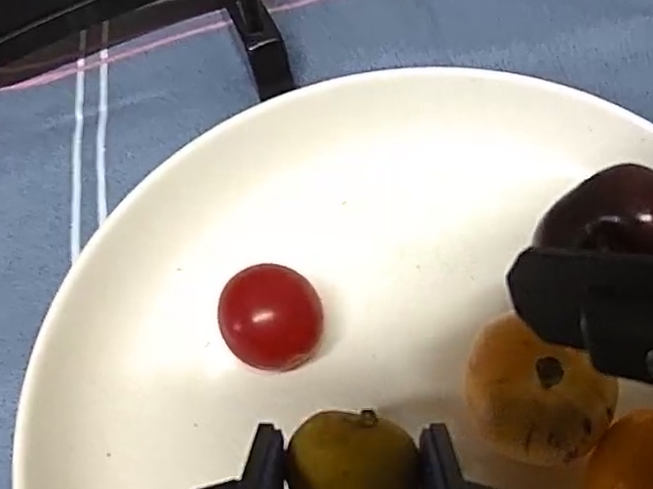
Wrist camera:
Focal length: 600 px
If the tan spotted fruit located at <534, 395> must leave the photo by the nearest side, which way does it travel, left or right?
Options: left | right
right
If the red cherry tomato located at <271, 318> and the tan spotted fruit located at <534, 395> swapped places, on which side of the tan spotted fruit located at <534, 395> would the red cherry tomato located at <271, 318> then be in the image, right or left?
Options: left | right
right
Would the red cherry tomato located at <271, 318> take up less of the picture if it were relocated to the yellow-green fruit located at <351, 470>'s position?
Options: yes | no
no
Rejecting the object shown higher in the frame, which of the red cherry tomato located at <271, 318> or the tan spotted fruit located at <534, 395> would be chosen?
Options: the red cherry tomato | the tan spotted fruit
the tan spotted fruit
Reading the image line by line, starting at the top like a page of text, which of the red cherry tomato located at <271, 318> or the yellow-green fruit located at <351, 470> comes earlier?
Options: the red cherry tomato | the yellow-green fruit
the red cherry tomato
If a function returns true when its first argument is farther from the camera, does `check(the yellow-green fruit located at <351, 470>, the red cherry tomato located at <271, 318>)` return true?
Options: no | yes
no
